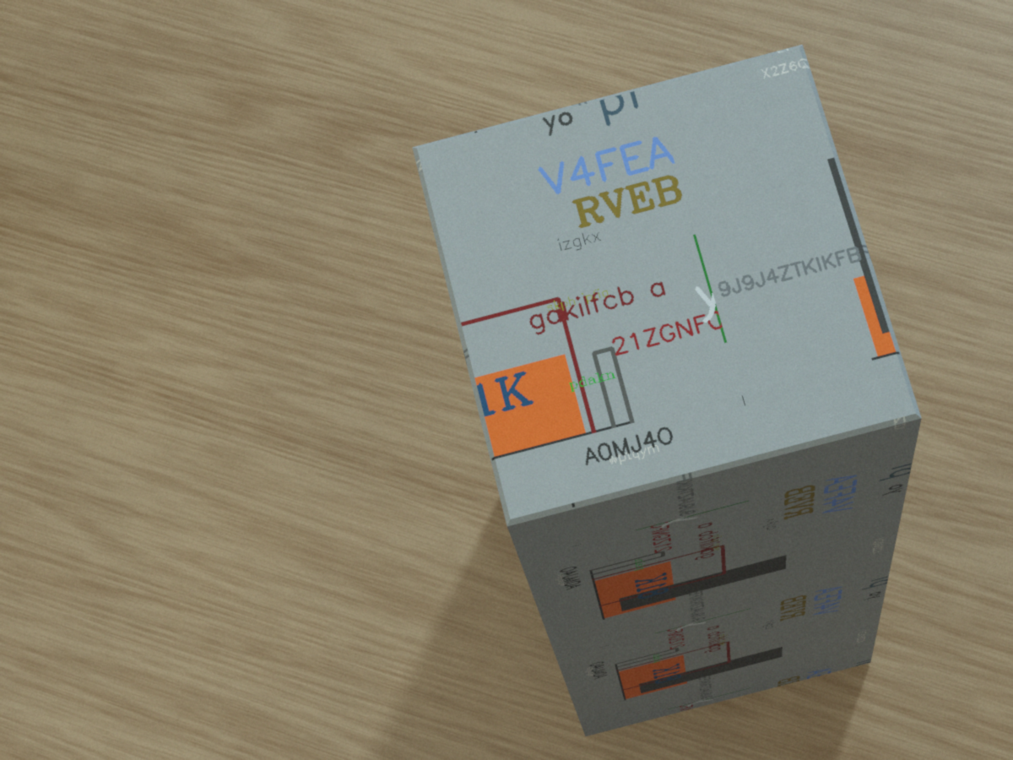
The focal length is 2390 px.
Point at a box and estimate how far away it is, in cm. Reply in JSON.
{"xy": [680, 382], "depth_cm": 38.9}
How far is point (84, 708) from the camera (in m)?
0.575
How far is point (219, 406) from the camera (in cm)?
59.6
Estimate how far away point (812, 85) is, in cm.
40.4
